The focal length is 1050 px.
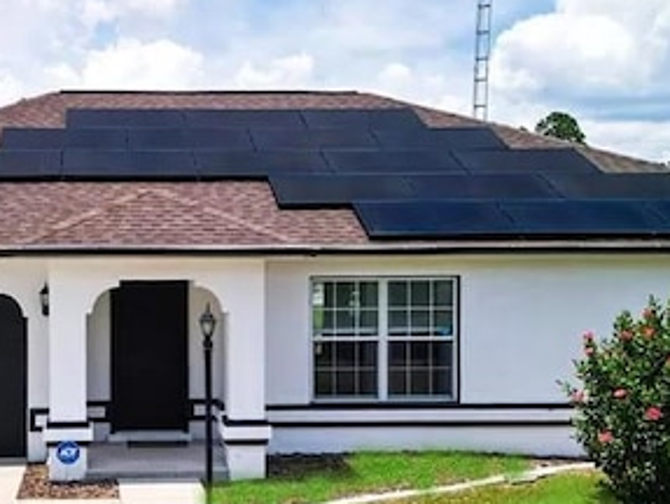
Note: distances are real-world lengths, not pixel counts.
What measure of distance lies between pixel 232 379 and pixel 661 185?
782cm

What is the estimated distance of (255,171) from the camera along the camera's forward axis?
16291 millimetres

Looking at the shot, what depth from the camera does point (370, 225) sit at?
1420 centimetres

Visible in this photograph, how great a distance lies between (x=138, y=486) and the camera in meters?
11.8

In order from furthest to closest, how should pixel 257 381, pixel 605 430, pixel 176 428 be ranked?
pixel 176 428
pixel 257 381
pixel 605 430

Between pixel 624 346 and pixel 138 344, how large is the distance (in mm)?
6837

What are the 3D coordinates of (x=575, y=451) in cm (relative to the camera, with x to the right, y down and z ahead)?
(320, 268, 1418)

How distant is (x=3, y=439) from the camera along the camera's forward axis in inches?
529

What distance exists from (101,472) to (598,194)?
27.2 feet

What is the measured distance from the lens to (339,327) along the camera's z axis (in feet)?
46.0

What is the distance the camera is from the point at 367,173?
52.9 ft

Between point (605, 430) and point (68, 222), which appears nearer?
point (605, 430)

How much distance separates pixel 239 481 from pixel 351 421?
2209 mm

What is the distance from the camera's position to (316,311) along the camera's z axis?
13.9 meters

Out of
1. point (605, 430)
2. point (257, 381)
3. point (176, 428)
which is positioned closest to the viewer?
point (605, 430)

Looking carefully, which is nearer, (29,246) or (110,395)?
(29,246)

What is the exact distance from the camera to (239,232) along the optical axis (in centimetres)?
1300

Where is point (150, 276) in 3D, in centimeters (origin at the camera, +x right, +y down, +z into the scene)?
(-221, 29, 1244)

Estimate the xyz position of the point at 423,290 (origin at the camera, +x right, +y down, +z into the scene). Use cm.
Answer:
(118, 53, 1429)

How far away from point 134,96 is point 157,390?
7623 millimetres

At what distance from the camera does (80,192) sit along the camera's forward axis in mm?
15228

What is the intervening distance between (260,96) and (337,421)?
9.02 meters

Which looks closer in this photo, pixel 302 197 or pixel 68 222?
pixel 68 222
